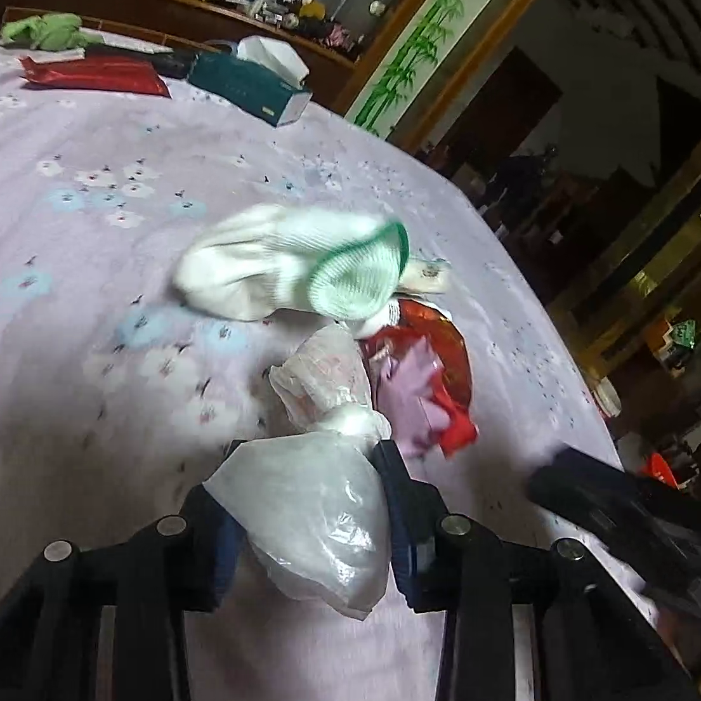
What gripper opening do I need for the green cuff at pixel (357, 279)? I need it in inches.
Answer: 1.4 in.
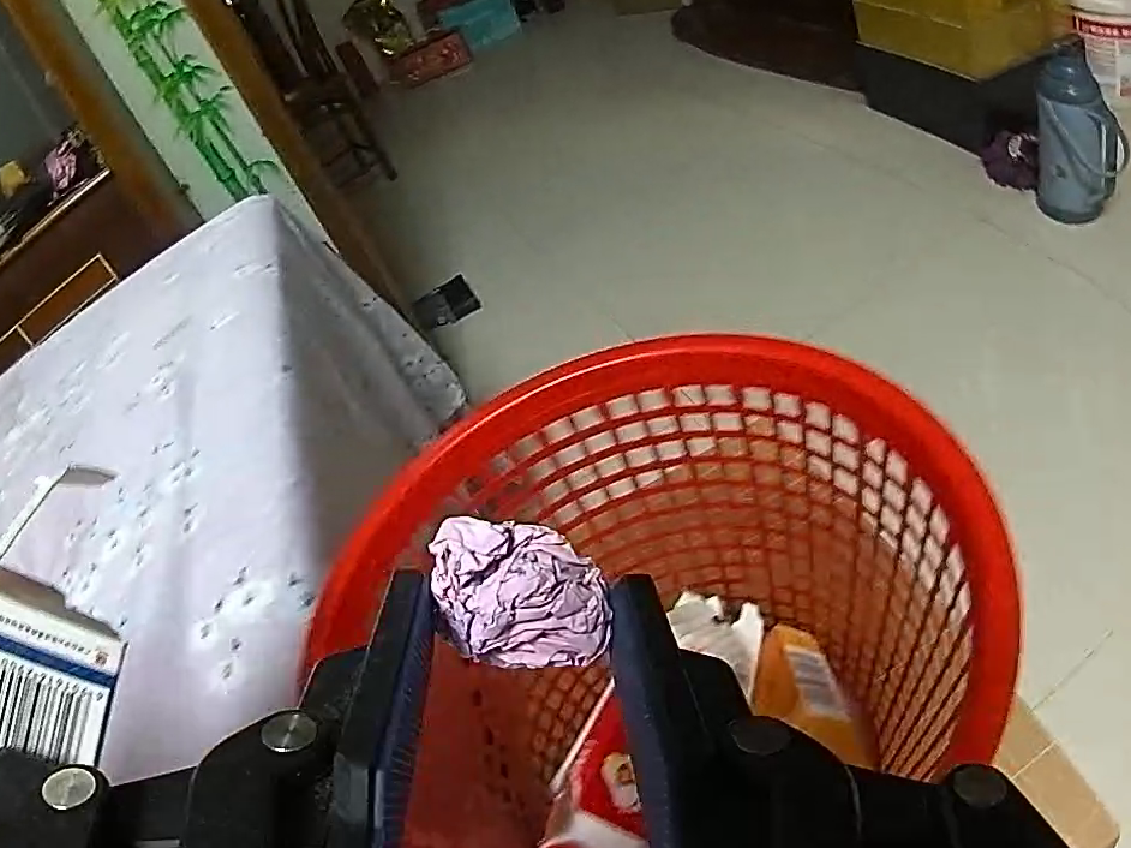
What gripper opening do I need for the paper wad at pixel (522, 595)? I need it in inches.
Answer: 1.1 in.
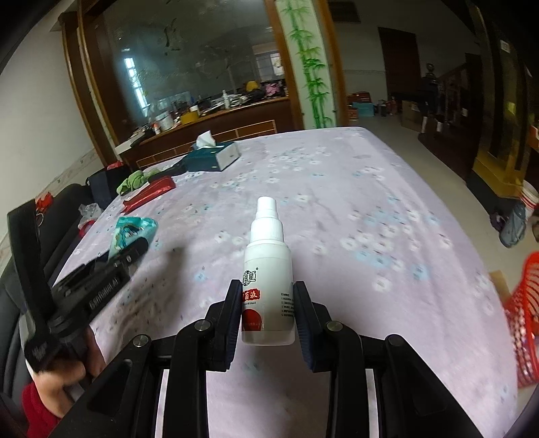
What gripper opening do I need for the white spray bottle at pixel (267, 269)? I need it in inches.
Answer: 1.1 in.
